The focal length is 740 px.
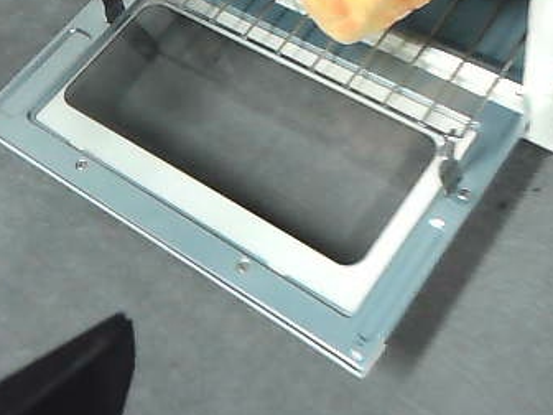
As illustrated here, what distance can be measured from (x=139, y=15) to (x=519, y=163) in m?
0.290

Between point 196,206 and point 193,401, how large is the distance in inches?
4.03

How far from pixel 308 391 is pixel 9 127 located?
24.2 cm

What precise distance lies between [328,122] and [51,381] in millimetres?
375

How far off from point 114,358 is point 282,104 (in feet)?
1.222

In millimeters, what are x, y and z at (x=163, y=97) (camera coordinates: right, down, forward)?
(-75, -73, 504)

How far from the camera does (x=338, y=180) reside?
0.445m

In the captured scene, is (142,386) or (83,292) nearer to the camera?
(142,386)

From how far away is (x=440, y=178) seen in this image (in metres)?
0.369

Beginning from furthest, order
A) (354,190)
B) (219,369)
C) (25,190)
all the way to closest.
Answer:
(25,190)
(354,190)
(219,369)

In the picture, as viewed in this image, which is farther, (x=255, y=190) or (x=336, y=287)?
(x=255, y=190)

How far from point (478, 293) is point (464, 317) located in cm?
1.5

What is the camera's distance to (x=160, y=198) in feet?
1.384

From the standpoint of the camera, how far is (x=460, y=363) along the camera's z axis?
0.380 meters

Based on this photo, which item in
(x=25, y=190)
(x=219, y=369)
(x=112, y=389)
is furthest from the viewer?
(x=25, y=190)

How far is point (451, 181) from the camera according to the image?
376mm

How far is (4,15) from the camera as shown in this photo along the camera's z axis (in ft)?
1.867

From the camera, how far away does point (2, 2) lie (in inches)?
22.65

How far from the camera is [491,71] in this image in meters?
0.374

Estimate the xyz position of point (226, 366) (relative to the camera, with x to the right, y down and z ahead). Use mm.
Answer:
(-26, 85, 411)

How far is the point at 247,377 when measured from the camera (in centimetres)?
40.6

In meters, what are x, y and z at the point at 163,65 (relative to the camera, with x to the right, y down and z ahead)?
(-0.077, -0.098, 0.516)

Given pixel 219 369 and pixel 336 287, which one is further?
pixel 219 369
